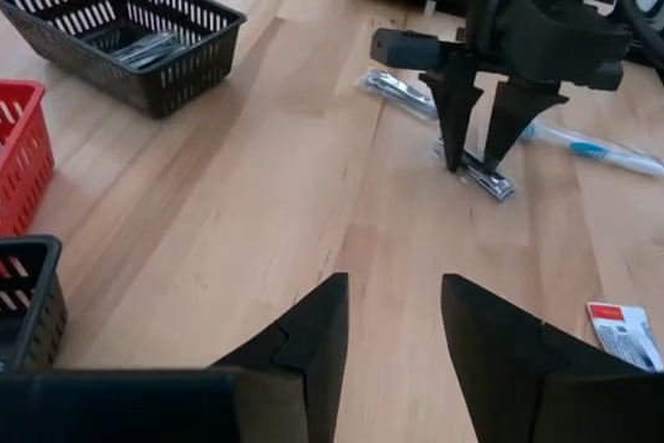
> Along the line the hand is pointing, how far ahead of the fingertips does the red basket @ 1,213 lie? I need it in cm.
Around 9.1 cm forward.
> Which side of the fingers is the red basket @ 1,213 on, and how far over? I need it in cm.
Approximately 19.1 cm left.
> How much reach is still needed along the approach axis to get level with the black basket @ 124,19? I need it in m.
Around 0.315 m forward.
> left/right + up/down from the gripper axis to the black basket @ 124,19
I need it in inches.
The gripper should go 9.1 in left and 4.4 in up.
